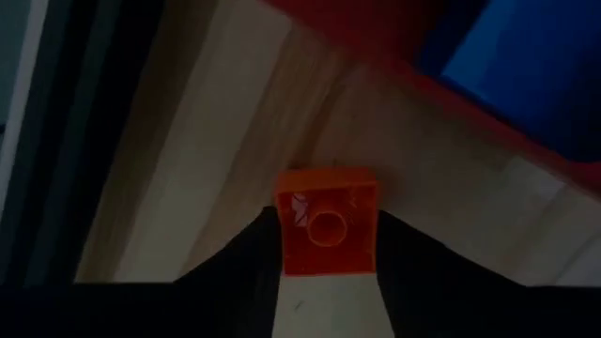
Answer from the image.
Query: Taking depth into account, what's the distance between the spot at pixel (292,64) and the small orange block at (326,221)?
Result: 2.1 inches.
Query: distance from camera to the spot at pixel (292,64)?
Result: 4.0 inches.
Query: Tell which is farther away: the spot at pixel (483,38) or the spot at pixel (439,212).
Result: The spot at pixel (439,212).
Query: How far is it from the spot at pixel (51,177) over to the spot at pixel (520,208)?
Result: 6.6 inches.
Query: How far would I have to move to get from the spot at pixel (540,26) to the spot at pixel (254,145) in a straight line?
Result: 3.4 inches.
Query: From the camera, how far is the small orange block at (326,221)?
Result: 3.8 inches.
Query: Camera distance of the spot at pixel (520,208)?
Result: 4.4 inches.
